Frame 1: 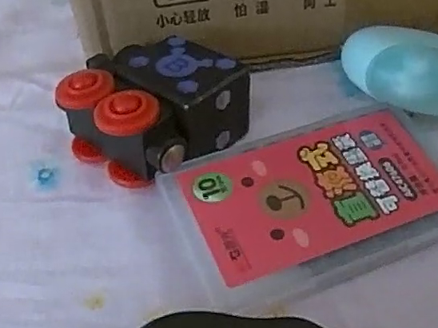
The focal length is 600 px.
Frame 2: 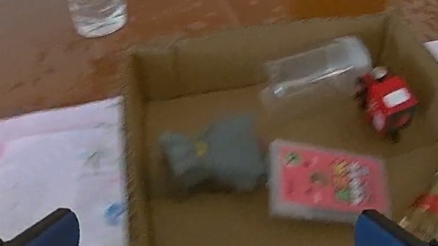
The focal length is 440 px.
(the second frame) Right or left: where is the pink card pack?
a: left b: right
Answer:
b
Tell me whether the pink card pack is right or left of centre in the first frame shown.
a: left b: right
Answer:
b
